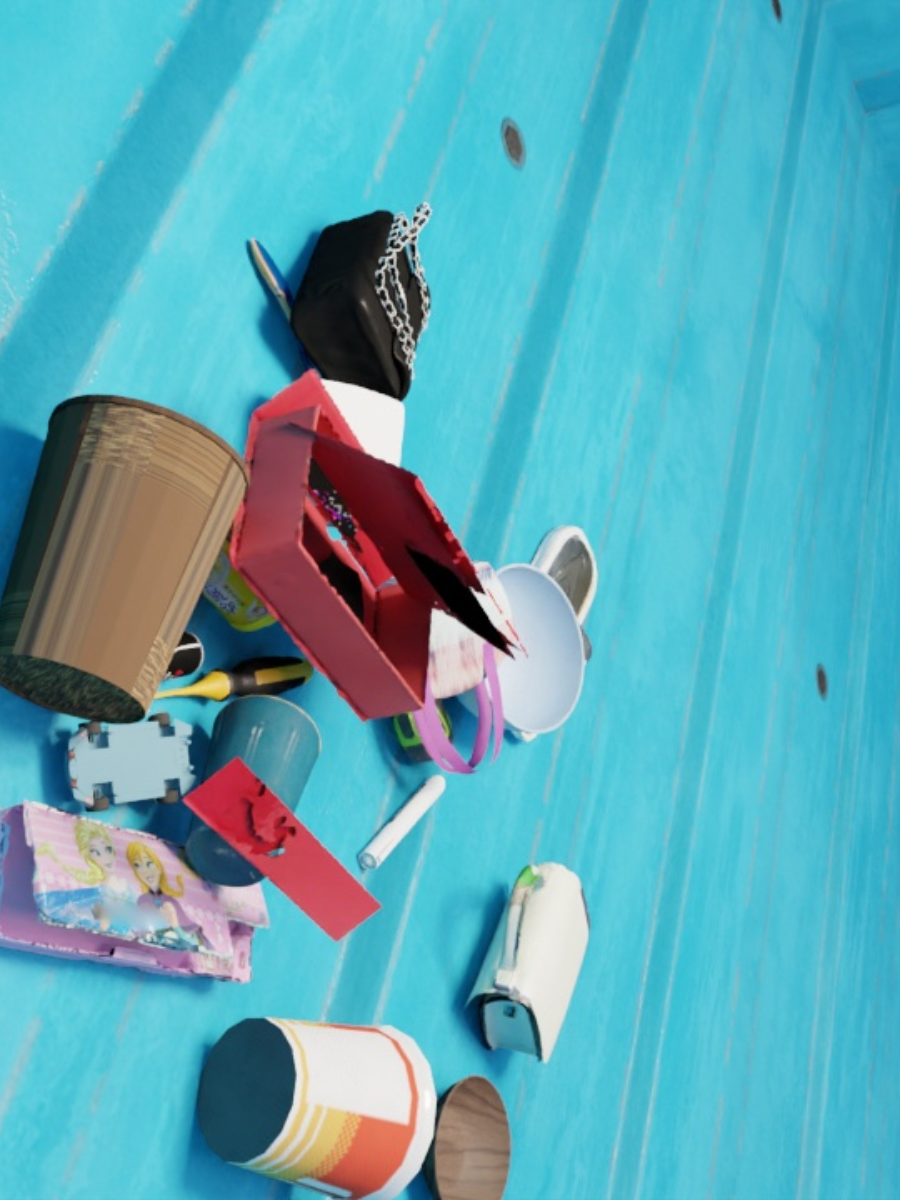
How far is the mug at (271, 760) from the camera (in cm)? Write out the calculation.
Opposite edges: (283, 698), (205, 880)
True size across the line of sight ≈ 13.4 cm
Apparent size = √((283 − 205)² + (880 − 698)²) = 198 px
Focal length ≈ 1530 px
Distance from the camera = focal length × true size ÷ apparent size = 1530 × 13.4 ÷ 198 = 103.5 cm
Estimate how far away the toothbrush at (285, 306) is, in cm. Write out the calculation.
Opposite edges: (249, 238), (315, 364)
True size across the line of sight ≈ 11.4 cm
Apparent size = √((315 − 249)² + (364 − 238)²) = 142 px
Distance from the camera = focal length × true size ÷ apparent size = 1530 × 11.4 ÷ 142 = 122.8 cm
